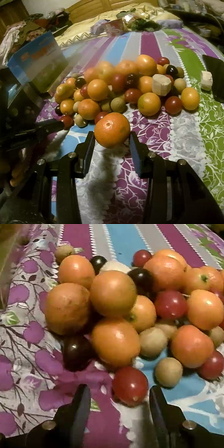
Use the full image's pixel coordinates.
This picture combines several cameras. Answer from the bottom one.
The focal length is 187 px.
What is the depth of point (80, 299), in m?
0.126
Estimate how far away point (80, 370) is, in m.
0.133
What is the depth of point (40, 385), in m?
0.117
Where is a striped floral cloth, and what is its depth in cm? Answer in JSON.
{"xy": [110, 232], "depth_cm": 26.6}
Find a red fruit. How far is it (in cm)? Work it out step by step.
Location: (129, 386)
Endpoints: (124, 404), (135, 368)
Size in pixels = sqrt((135 - 124)^2 + (404 - 368)^2) = 38 px
True size: about 2.7 cm
Depth = focal length * true size / size in pixels = 187 * 2.7 / 38 = 13.3 cm
